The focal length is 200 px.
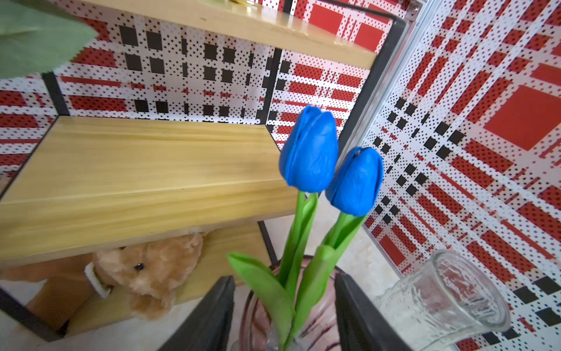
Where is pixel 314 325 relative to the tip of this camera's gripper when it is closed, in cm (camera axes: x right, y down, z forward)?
(2.7, 7.1, 7.3)

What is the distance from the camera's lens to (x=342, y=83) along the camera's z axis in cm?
47.2

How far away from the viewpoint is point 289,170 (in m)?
0.103

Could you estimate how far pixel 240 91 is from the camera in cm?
39.7

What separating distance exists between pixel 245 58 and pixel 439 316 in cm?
43.8

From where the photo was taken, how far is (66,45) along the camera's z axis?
0.331ft

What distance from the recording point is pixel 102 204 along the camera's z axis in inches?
7.45

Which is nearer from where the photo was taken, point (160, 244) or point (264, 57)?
point (160, 244)

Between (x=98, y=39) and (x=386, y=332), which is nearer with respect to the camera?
(x=386, y=332)

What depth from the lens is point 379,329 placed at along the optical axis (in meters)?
0.063

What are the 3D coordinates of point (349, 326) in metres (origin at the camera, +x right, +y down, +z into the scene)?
(0.027, 0.058, 0.079)

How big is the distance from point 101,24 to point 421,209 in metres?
0.645

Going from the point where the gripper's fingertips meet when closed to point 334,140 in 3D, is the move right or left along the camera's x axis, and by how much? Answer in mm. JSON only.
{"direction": "right", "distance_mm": 26}

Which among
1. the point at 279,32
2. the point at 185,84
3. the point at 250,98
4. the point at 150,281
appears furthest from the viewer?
the point at 250,98

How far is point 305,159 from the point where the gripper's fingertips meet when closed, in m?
0.058

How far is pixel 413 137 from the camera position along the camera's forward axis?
0.453 m

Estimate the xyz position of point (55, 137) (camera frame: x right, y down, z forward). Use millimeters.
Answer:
(-270, -40, 233)

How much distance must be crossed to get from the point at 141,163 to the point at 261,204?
0.154 m

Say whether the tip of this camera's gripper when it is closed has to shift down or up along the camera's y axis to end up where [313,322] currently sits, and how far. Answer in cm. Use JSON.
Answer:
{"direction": "down", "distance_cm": 6.9}

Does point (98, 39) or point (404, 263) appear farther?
point (404, 263)

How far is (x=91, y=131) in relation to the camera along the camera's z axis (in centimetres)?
25.5

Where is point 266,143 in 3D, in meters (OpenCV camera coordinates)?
(-0.030, -0.048, 0.344)

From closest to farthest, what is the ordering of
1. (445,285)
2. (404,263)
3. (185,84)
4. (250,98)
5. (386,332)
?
1. (386,332)
2. (445,285)
3. (185,84)
4. (250,98)
5. (404,263)

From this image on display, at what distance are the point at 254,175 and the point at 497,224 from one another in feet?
1.394

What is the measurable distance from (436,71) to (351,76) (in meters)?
0.166

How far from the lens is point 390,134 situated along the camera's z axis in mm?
504

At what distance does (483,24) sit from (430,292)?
0.425 m
